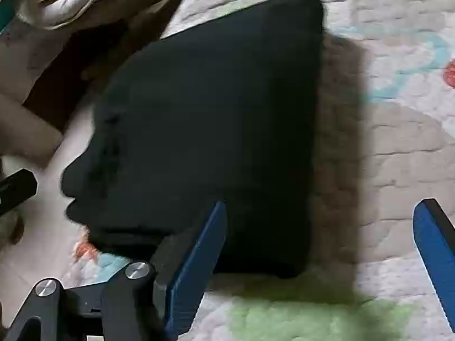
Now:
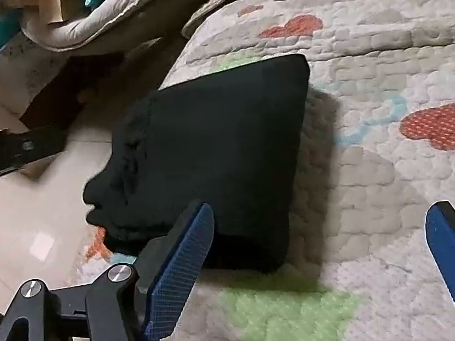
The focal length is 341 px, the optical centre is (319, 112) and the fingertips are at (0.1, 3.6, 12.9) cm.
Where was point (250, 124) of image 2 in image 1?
[254, 84]
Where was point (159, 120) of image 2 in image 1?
[141, 87]
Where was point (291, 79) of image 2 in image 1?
[301, 21]
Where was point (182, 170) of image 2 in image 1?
[168, 149]
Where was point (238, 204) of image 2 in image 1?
[242, 190]
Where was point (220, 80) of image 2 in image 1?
[214, 31]
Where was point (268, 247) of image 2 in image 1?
[283, 245]
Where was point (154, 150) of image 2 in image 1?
[137, 126]
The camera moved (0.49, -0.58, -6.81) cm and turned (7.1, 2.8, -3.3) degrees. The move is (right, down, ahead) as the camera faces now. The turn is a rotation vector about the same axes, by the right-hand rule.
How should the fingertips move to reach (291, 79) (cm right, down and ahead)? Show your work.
Same point in image 1: (301, 21)
Lens distortion: too large to triangulate
Depth by eye ≈ 29.9 cm
Right of the camera = (x − centre x) × depth ÷ focal length = (291 − 319) × 29.9 ÷ 341 = -2.5 cm
Down from the camera = (y − centre y) × depth ÷ focal length = (79 − 112) × 29.9 ÷ 341 = -2.9 cm
From the fingertips = (right, down, depth) − fingertips = (-2.5, -2.9, 29.9) − (0.1, 3.6, 12.9) = (-2.6, -6.5, 17.0) cm
Between the fingers? no
